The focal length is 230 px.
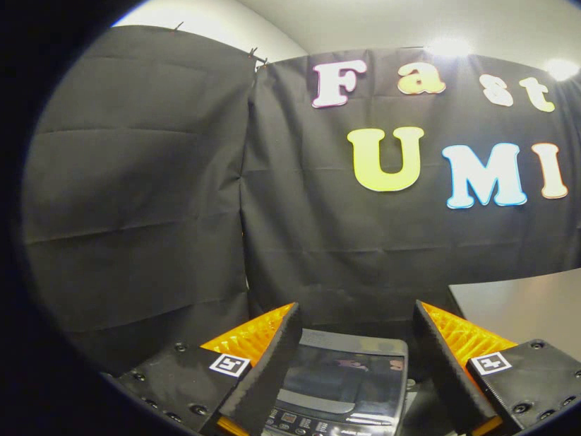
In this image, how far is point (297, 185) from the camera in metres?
0.996

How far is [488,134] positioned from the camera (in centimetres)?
65.4

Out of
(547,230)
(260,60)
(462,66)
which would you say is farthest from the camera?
(260,60)

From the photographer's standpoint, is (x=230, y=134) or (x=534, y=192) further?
(x=230, y=134)

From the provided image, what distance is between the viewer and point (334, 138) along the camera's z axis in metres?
0.975

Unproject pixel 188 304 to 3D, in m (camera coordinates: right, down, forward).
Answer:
(-0.422, 0.368, 0.780)

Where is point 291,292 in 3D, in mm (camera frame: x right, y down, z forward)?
(-10, 372, 972)

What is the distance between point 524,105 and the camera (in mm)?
524

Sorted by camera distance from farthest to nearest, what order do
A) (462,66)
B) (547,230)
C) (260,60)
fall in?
(260,60) > (462,66) > (547,230)

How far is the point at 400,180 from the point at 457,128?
1.261 ft

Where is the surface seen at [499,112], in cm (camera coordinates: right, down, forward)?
(88.3, -57.4, 61.2)

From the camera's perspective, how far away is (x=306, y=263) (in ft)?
3.204

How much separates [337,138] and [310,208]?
1.260 ft

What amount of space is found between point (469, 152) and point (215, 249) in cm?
114.6

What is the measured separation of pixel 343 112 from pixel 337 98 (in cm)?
9.5

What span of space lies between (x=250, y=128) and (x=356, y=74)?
24.44 inches

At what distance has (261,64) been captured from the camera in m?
1.183

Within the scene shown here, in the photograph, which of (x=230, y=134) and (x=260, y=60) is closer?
(x=230, y=134)

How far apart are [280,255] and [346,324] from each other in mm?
462

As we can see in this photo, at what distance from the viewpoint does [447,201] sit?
0.771 meters

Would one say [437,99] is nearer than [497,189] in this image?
No

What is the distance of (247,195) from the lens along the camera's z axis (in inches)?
39.65

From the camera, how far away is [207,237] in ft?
2.900
